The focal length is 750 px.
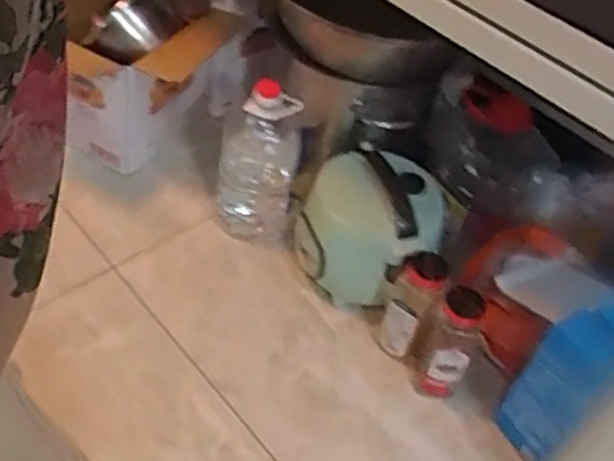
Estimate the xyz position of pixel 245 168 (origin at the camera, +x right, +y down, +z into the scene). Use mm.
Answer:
(-121, -122, 1459)

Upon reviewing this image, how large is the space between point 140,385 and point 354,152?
0.540 metres

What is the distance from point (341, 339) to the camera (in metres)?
1.368

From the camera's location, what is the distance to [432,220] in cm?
130.3

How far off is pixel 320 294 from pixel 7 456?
0.845 meters

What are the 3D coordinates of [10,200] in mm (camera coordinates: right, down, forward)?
(-104, -11, 257)

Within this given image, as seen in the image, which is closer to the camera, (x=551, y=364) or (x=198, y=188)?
(x=551, y=364)

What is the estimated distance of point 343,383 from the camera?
1312 millimetres

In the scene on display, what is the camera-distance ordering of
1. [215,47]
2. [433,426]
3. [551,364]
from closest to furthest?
[551,364]
[433,426]
[215,47]

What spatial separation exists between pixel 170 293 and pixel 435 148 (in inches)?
22.04

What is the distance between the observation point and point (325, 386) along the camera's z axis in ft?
4.280

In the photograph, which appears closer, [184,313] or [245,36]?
[184,313]

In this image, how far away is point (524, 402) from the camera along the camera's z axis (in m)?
1.201

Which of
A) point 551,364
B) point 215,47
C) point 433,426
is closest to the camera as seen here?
point 551,364

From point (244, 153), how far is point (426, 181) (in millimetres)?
352

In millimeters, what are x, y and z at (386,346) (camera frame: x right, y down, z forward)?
(139, 202, 1356)

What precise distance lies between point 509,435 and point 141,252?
71.4 centimetres

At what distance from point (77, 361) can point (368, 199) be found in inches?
22.05

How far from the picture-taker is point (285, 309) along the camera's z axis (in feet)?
4.535

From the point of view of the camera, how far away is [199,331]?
1326 millimetres

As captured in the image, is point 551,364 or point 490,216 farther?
point 490,216

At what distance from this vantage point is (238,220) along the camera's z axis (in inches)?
58.14

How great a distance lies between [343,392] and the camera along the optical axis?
130.2 centimetres
